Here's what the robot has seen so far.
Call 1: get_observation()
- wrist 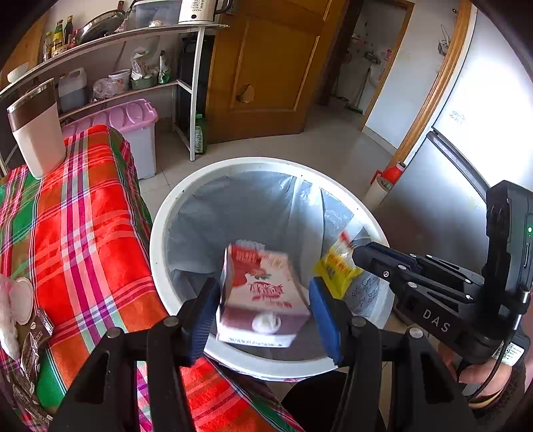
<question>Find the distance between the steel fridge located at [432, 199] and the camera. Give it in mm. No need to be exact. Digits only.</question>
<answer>461</answer>
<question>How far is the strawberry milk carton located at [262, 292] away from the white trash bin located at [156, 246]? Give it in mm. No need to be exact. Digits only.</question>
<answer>95</answer>
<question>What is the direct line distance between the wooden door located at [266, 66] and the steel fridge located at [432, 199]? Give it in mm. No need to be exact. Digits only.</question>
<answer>1050</answer>
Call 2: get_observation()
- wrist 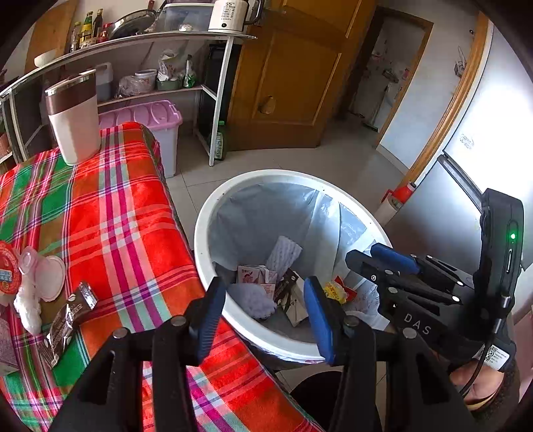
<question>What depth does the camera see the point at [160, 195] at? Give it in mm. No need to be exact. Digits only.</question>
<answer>208</answer>
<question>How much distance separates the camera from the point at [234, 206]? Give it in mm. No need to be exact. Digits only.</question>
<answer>251</answer>
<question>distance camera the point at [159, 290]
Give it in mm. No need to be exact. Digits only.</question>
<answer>143</answer>
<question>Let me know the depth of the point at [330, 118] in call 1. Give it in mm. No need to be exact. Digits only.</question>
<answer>2017</answer>
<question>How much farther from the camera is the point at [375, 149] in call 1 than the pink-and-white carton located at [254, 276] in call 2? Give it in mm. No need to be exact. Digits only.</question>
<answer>1519</answer>
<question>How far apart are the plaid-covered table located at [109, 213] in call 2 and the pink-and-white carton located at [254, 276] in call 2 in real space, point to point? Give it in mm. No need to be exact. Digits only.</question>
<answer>205</answer>
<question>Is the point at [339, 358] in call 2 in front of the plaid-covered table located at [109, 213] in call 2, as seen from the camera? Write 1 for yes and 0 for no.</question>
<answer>1</answer>
